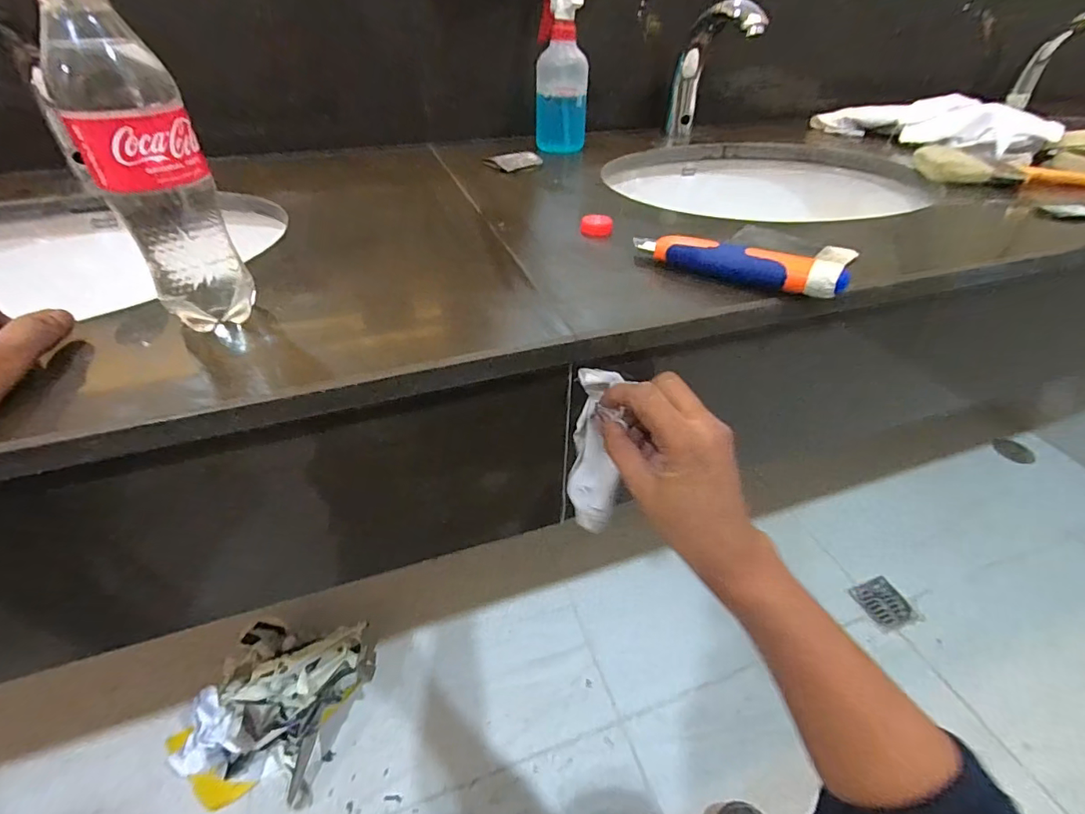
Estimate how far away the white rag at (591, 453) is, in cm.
38.4
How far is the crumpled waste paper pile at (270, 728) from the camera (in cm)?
83.9
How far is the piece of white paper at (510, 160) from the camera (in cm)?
63.5
